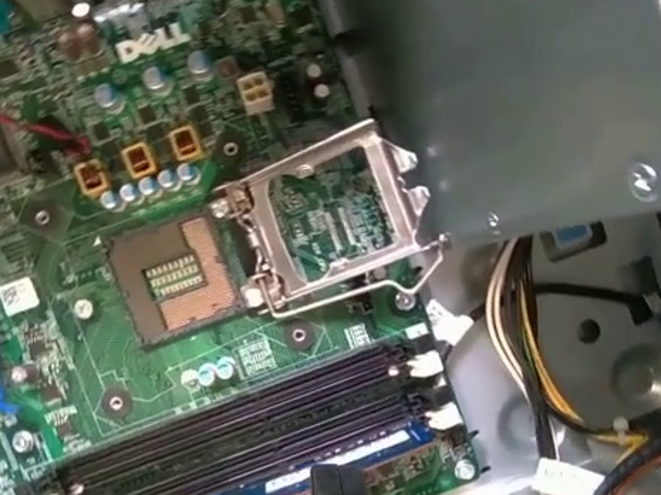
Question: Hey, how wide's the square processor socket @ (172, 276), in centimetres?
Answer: 3.9

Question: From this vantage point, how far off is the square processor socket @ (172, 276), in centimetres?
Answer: 21.3

